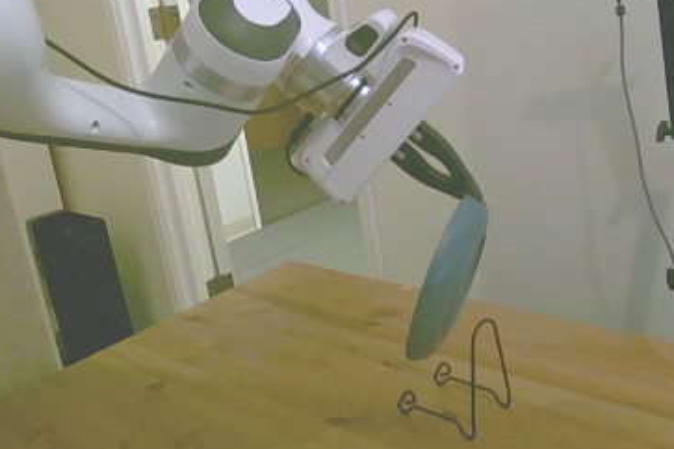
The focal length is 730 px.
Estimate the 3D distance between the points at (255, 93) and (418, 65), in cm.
16.0
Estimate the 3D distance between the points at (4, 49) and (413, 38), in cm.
35.0
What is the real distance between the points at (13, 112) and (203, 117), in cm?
16.4
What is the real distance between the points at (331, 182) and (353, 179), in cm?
2.5
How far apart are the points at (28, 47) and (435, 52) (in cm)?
35.1
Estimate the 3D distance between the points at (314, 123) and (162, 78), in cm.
16.7
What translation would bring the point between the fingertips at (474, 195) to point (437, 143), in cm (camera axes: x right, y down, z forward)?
-4.0, -5.3, -2.3
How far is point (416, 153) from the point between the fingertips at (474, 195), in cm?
7.5
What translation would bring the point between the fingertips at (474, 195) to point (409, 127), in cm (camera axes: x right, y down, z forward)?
-6.8, -6.9, -2.9
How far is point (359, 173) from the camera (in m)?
0.753
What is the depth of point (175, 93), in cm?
64.4
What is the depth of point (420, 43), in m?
0.692
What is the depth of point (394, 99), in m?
0.720
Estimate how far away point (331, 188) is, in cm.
76.5
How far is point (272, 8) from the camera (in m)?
0.646
